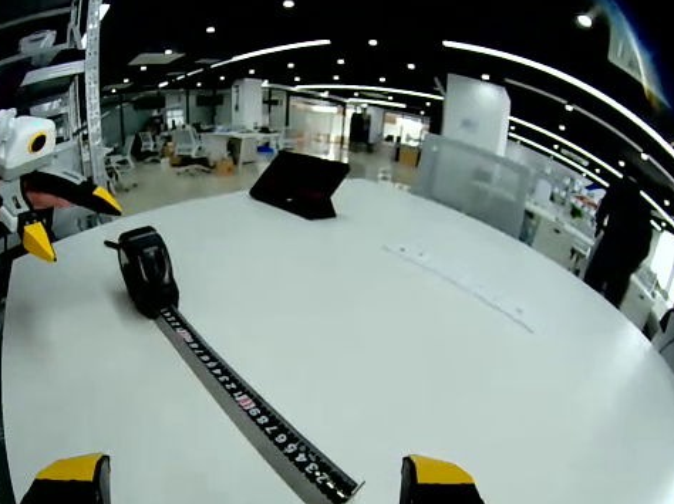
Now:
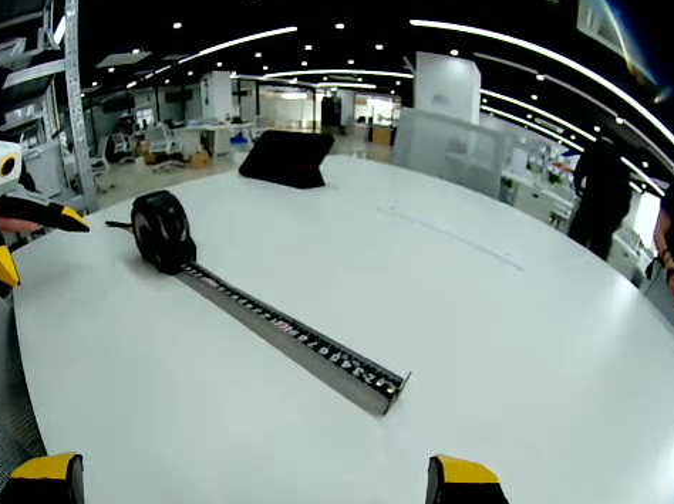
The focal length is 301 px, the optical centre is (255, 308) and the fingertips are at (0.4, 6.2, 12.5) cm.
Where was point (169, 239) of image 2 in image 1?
[150, 282]
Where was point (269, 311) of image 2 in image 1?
[236, 381]
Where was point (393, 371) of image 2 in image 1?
[348, 475]
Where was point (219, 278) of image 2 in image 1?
[195, 331]
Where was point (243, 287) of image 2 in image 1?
[218, 343]
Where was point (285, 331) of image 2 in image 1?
[245, 409]
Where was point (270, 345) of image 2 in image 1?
[230, 419]
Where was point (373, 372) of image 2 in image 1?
[327, 471]
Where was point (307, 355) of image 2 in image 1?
[262, 440]
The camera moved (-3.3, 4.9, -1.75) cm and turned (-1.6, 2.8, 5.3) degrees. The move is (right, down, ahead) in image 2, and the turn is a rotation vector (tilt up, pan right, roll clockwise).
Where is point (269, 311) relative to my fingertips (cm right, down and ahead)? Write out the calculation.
Match in image 1: (236, 381)
Lens distortion: small
With the camera's turn undone = (236, 381) rotated by (1.6, -2.8, -5.3) degrees = (228, 375)
Shift in y = 375 - 311 = 64 px
Pixels from centre = 375 - 308 = 67 px
Depth = (focal length · move down - pixels from centre · move ahead) / shift = (301 · 4.9 - 67 · (-1.75)) / 64 = (1474.9 - (-117.25)) / 64 = 1592.15 / 64 = 24.9 cm
Right of the camera = (x - centre x) · depth / focal length = (269 - 255) · 24.9 / 301 = 1.2 cm
Down from the camera = (y - centre y) · depth / focal length = (311 - 308) · 24.9 / 301 = 0.2 cm
From the fingertips = (right, down, depth) - fingertips = (1.2, 0.2, 24.9) - (0.4, 6.2, 12.5) = (0.8, -6.0, 12.4) cm
Between the fingers? no
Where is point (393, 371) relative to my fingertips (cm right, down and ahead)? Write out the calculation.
Match in image 1: (348, 475)
Lens distortion: too large to triangulate
Depth ≈ 19.9 cm
Right of the camera ≈ 10.0 cm
Down from the camera ≈ 4.6 cm
From the fingertips = (right, down, depth) - fingertips = (10.0, 4.6, 19.9) - (0.4, 6.2, 12.5) = (9.6, -1.6, 7.4) cm
Between the fingers? no
